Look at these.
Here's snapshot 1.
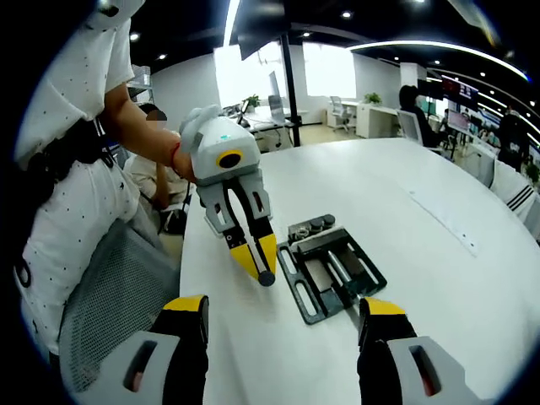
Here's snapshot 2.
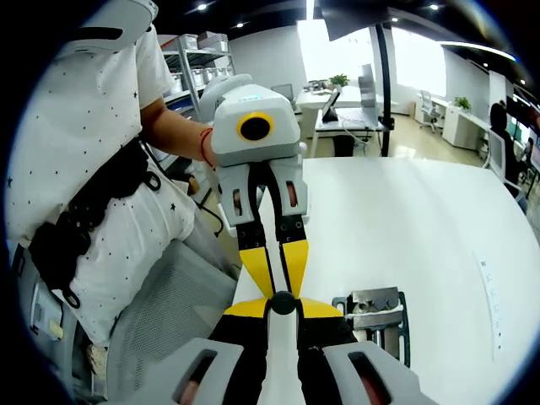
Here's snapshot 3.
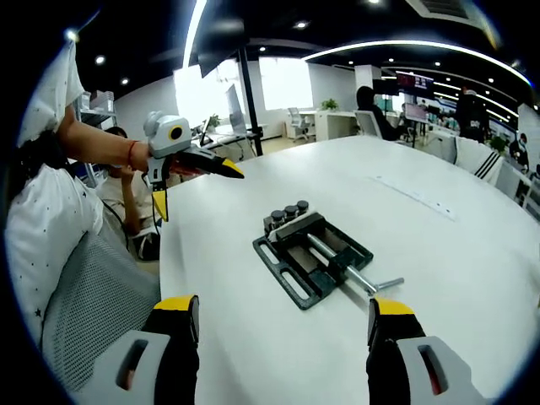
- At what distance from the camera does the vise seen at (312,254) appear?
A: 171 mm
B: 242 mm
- B
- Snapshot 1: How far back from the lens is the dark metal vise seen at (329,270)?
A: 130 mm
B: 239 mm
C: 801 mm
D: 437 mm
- B
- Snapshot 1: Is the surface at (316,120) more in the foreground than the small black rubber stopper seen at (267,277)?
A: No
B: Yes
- A
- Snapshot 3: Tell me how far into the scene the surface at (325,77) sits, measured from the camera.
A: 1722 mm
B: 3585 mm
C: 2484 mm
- B
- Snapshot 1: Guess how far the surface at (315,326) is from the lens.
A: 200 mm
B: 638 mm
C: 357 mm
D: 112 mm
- A
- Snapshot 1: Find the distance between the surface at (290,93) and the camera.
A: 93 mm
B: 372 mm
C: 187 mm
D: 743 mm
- D
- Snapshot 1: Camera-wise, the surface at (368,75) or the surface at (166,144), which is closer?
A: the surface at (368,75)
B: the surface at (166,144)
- B
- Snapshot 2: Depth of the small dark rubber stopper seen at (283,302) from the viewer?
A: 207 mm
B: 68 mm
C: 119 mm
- C
